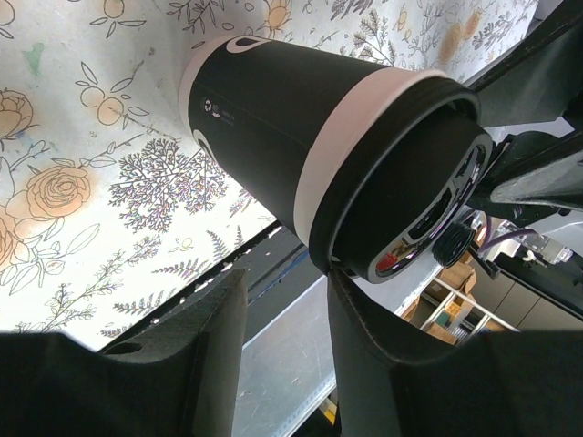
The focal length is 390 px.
**Question:** Pixel (x=477, y=139) closer than pixel (x=66, y=59)? Answer yes or no.
**Answer:** yes

**Question:** What's the distance from my viewpoint to pixel (x=63, y=246)? [centimetres] Roughly is fine.
**Answer:** 19 cm

**Question:** Estimate the distance that separates pixel (x=66, y=173) and pixel (x=477, y=139). [centimetres] Roughly is fine.
**Answer:** 17 cm

**Question:** Need the farther of pixel (x=69, y=144) and pixel (x=443, y=56) from the camera.
**Answer:** pixel (x=443, y=56)

